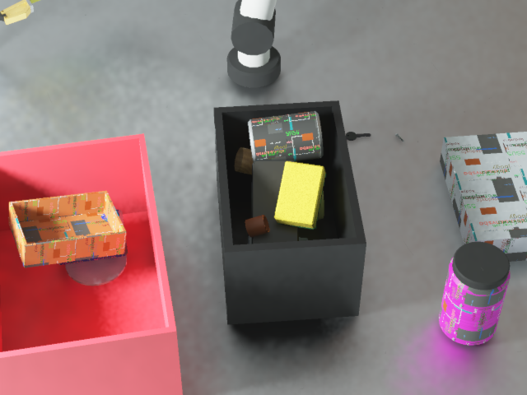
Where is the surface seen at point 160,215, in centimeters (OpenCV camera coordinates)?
(-17.0, 2.9, 179.0)

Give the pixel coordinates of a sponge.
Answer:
[300, 195]

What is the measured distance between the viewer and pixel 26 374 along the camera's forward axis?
1.43 meters

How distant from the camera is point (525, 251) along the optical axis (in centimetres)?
170.7

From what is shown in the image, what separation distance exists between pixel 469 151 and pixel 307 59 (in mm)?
406

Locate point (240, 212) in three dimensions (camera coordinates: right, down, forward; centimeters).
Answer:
(-3.9, 2.5, 179.0)

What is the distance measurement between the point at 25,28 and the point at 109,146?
0.57 metres

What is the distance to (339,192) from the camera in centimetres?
168.9

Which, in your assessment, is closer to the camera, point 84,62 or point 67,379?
point 67,379

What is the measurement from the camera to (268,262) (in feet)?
5.05

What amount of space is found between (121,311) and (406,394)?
1.462 ft

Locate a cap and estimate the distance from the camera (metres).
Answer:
[257, 225], 1.610 metres

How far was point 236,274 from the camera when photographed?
5.093 ft

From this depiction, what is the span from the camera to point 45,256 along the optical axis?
1566 mm

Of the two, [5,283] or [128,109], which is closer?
[5,283]

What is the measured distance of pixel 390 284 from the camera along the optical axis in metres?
1.69

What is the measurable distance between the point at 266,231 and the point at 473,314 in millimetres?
325

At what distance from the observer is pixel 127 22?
2136mm

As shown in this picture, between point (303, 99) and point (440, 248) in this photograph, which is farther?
point (303, 99)
